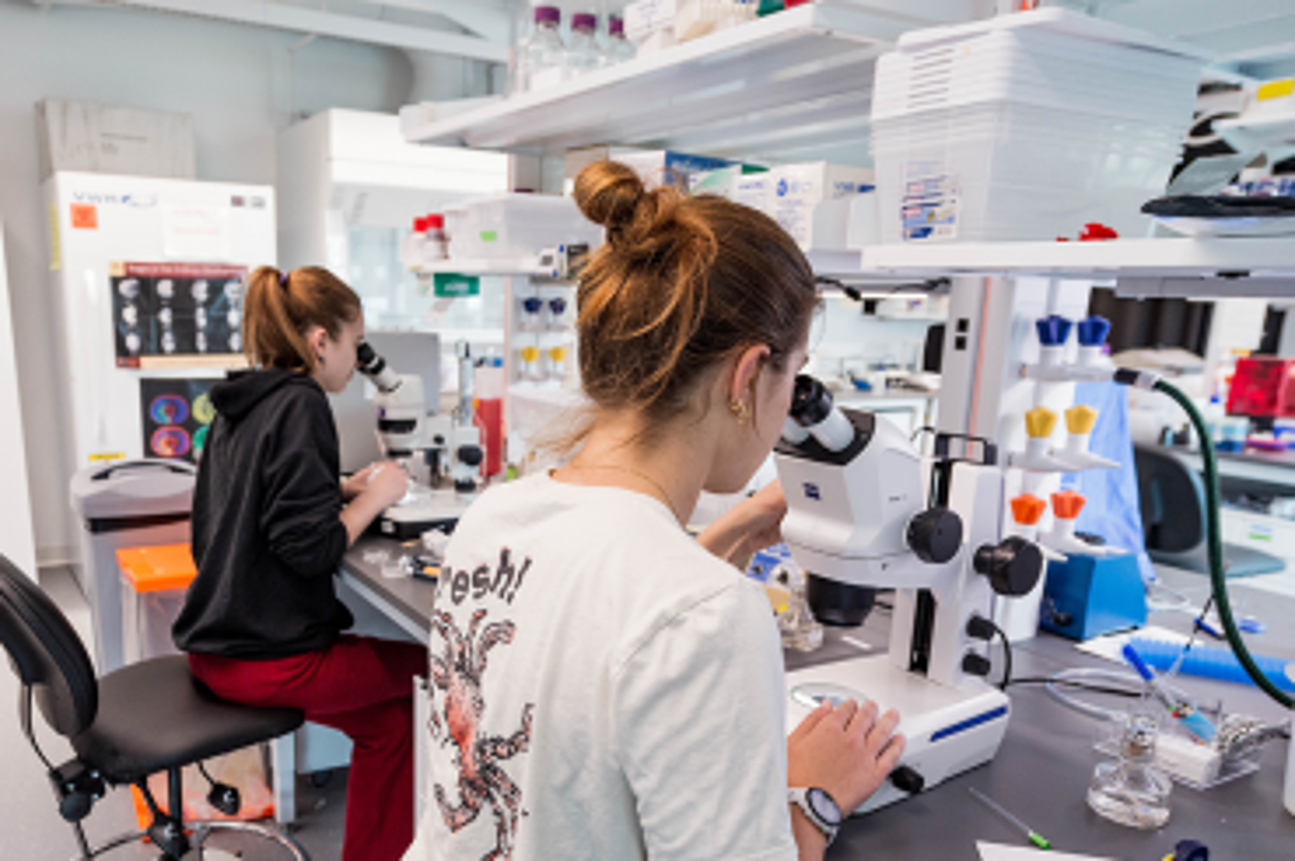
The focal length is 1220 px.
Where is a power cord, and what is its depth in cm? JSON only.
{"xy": [1209, 526], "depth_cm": 146.5}
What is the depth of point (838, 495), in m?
1.19
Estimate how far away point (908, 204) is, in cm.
140.8
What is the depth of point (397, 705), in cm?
199.6
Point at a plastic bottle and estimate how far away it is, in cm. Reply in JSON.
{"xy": [491, 411], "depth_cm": 269.0}
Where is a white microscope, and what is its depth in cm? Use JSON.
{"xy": [925, 572], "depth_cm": 125.7}
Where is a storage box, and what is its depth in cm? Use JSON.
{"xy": [1016, 173], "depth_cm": 132.5}
